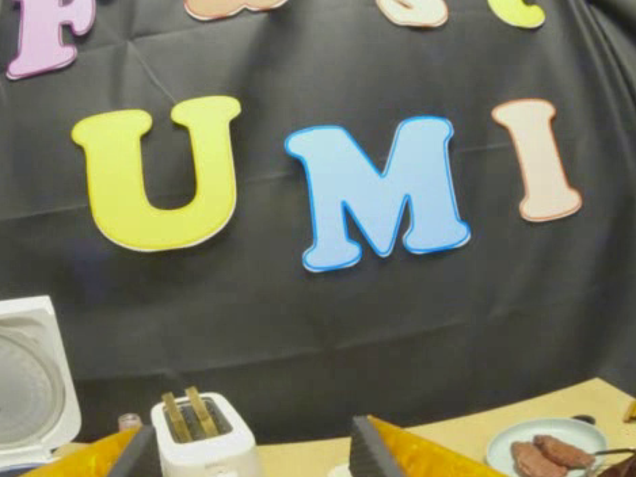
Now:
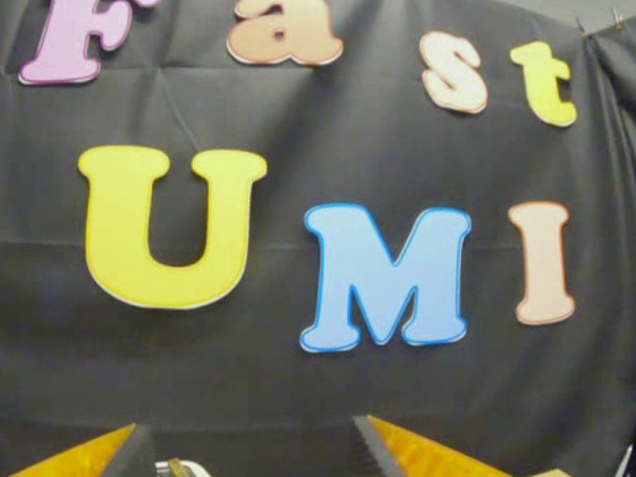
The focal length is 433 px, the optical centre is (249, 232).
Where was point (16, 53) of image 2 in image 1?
[0, 55]
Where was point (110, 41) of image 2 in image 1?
[80, 27]
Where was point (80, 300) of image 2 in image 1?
[93, 255]
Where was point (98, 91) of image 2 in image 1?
[78, 71]
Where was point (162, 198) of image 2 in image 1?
[150, 151]
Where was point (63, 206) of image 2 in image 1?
[65, 176]
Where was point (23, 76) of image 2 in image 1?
[10, 73]
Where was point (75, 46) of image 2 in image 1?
[50, 38]
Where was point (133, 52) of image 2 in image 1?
[103, 31]
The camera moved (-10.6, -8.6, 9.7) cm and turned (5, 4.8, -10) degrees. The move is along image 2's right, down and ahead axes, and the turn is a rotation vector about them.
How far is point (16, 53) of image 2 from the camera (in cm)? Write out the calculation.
In image 1: (0, 55)
Lens distortion: too large to triangulate
Depth ≈ 77.7 cm
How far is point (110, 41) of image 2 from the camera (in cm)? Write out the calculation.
In image 1: (80, 27)
Lens distortion: too large to triangulate
Depth ≈ 80.5 cm
